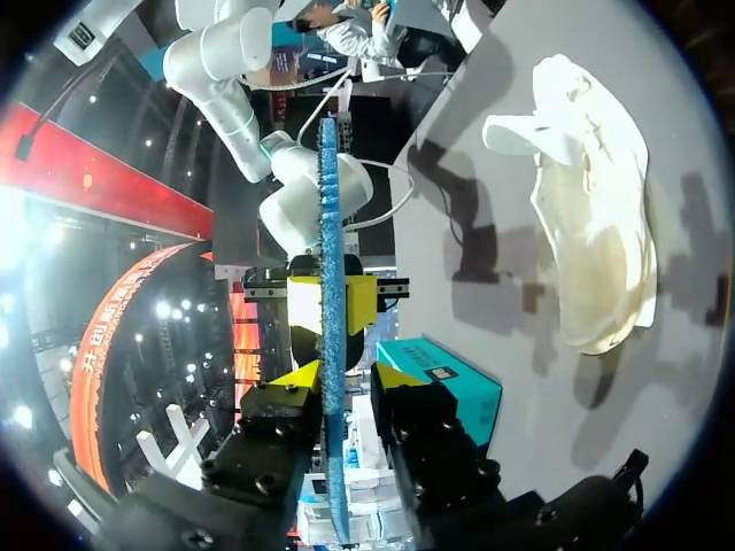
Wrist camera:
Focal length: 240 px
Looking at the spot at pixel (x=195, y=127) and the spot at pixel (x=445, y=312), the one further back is the spot at pixel (x=195, y=127).
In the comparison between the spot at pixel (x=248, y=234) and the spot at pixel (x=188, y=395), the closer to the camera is the spot at pixel (x=248, y=234).
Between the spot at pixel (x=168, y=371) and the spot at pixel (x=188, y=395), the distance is 1.0 m.
